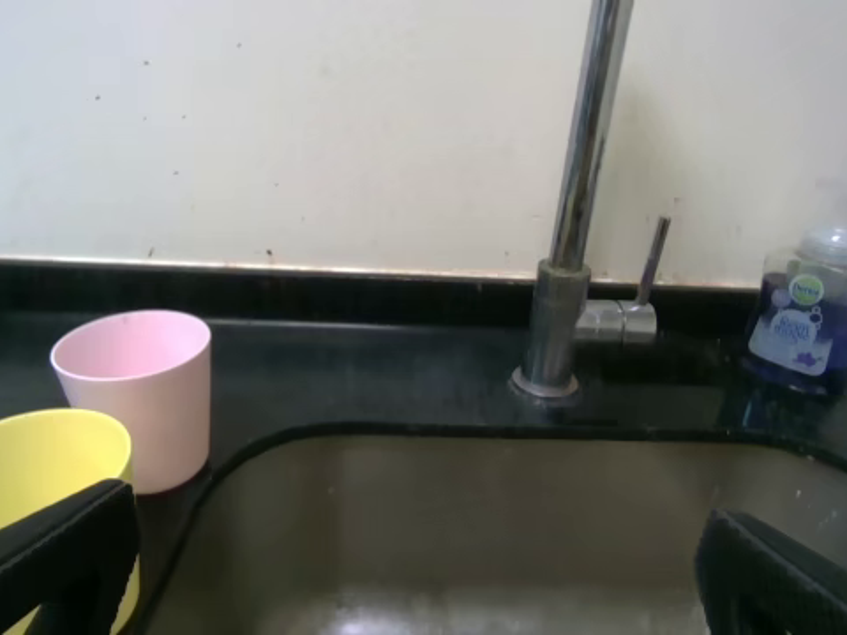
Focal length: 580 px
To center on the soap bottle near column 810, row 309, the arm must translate right.
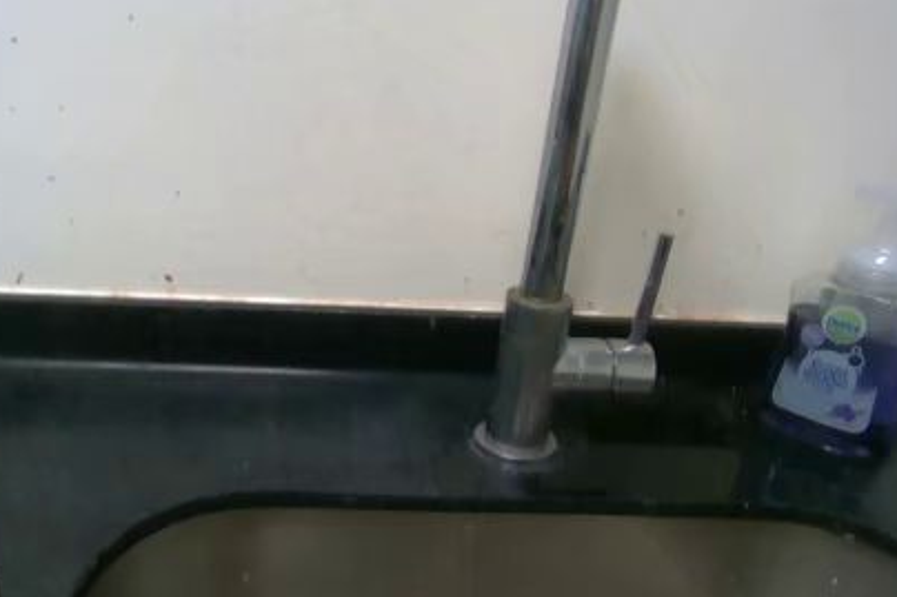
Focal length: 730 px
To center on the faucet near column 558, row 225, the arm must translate right.
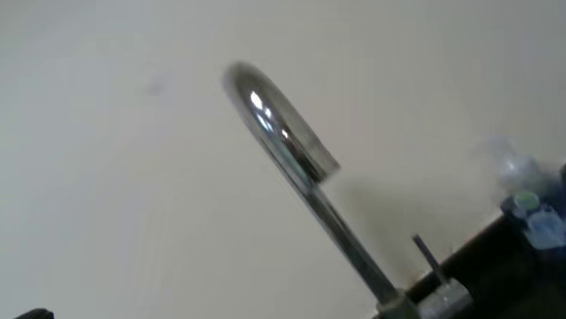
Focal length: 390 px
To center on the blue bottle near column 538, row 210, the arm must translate right.
